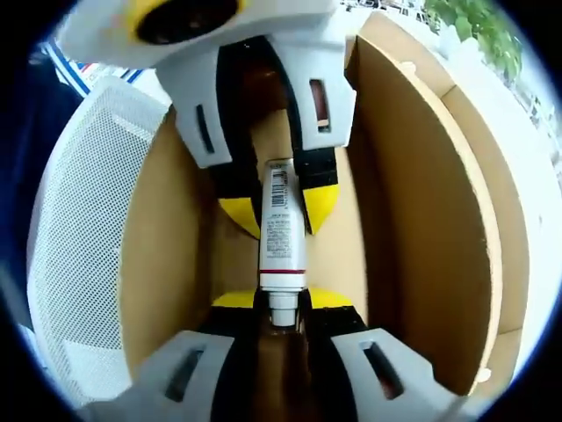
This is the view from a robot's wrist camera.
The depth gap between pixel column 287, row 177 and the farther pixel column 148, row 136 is 2.5 inches.
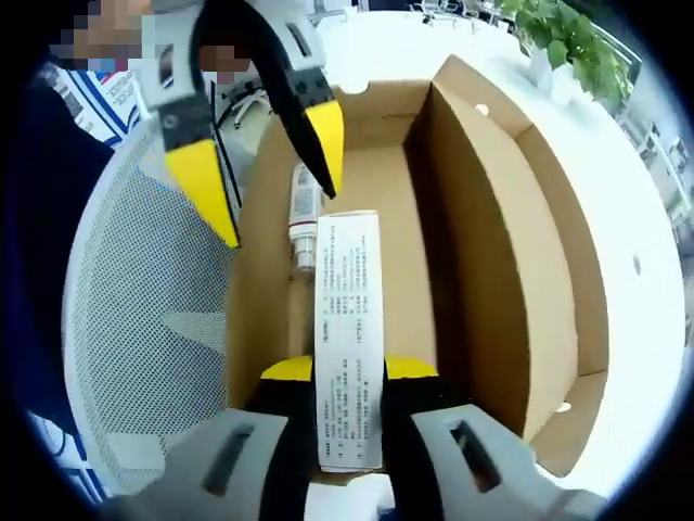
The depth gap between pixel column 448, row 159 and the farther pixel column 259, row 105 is 60.4 inches.
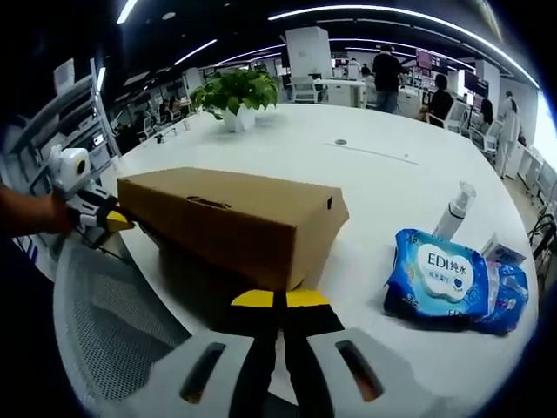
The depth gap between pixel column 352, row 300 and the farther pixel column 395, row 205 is 4.2 inches.
